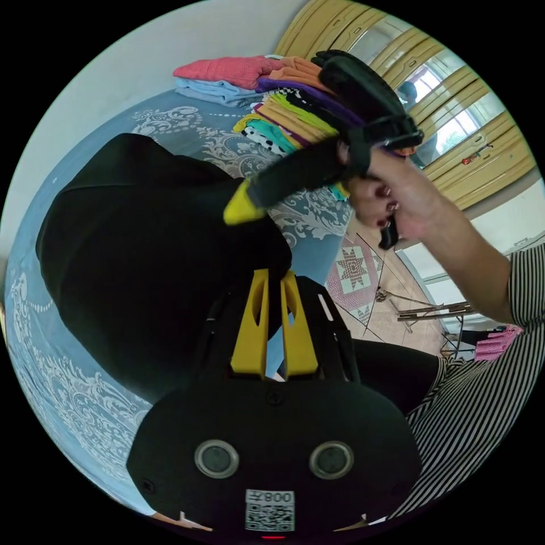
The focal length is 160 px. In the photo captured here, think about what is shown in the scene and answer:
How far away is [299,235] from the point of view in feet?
1.080

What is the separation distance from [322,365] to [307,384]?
0.015 metres

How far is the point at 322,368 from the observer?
0.061m

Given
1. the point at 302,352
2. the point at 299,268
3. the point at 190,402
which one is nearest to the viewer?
the point at 190,402

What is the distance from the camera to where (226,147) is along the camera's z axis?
32.5cm

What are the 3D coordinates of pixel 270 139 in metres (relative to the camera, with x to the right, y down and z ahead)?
(-0.010, -0.378, 0.336)

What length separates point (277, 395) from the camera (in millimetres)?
48

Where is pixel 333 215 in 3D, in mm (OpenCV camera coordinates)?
(153, -162, 378)

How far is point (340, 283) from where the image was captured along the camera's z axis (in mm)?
1147

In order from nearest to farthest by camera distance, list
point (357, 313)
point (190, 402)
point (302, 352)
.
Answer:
point (190, 402) → point (302, 352) → point (357, 313)

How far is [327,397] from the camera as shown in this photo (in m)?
0.046

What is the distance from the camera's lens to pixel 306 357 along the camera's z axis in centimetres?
6.6

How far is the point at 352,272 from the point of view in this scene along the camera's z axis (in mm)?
1217

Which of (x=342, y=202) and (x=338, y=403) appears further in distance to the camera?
(x=342, y=202)

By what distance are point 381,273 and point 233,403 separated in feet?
5.638

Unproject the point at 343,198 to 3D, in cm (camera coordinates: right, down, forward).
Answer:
(19.0, -21.7, 38.4)

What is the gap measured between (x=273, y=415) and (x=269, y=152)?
511 millimetres

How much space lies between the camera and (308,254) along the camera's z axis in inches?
12.93

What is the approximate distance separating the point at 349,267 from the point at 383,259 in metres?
0.580

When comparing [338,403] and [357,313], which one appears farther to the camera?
[357,313]

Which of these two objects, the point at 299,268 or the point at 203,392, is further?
the point at 299,268

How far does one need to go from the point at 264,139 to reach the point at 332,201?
259 mm

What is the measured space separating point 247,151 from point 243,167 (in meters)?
0.068
